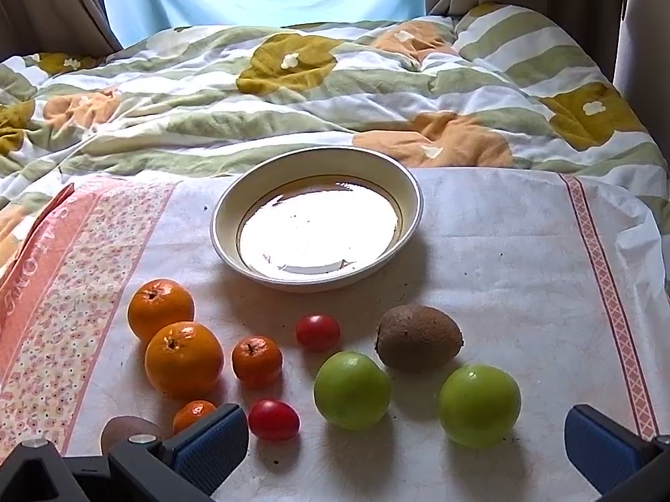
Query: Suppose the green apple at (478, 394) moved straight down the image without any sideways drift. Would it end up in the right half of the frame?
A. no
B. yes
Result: B
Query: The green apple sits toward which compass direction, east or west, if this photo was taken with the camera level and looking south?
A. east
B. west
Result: B
